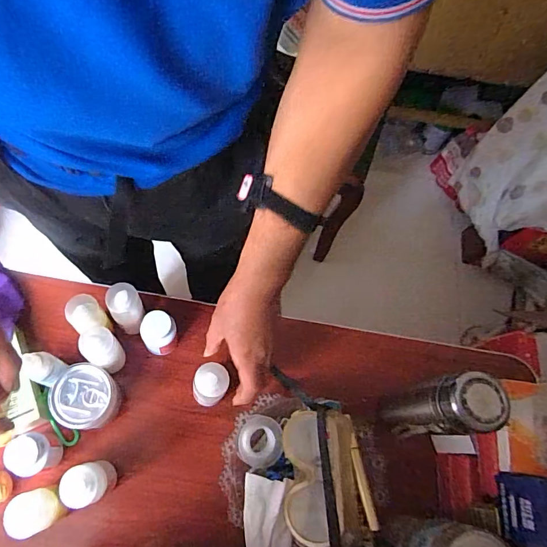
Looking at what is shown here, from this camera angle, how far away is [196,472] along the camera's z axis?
0.553 m

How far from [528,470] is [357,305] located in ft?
4.615

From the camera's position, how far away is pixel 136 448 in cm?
55.8

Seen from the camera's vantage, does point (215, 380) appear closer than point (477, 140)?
Yes

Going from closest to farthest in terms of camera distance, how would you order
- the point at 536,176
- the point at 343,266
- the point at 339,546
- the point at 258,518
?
the point at 339,546 < the point at 258,518 < the point at 536,176 < the point at 343,266

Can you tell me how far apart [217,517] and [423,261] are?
1468mm

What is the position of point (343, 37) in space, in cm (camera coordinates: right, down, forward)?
(5.0, -18.1, 33.0)

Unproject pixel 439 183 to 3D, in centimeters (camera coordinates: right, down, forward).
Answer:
(63.5, -35.4, 175.1)

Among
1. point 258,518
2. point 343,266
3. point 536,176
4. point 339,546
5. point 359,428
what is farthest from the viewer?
point 343,266

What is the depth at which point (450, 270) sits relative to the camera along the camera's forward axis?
1.706 m

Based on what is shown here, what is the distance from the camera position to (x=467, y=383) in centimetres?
46.8

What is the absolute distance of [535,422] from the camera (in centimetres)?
51.7

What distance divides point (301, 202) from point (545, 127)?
1.293 m

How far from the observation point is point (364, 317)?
1873mm

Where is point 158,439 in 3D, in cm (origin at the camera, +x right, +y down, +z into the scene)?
(-16.9, 24.1, 56.9)

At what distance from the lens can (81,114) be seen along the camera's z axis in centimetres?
30.6

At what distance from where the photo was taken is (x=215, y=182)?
558mm

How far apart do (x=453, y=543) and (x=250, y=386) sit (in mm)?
256

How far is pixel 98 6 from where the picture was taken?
0.757ft

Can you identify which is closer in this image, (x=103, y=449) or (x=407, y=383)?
(x=103, y=449)

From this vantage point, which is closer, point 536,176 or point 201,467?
point 201,467

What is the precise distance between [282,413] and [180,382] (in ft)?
0.514

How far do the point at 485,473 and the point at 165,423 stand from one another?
16.26 inches
